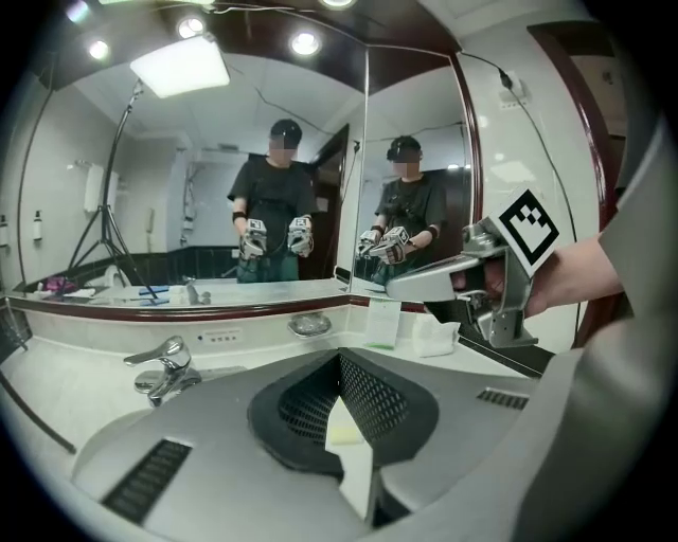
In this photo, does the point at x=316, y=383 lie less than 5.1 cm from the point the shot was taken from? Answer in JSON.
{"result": false}
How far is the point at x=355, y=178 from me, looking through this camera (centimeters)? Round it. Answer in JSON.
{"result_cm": 89}
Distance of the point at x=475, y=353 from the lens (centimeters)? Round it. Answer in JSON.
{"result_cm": 37}
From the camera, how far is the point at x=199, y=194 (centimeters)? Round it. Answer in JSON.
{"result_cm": 164}
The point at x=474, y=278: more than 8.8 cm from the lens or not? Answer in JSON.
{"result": true}
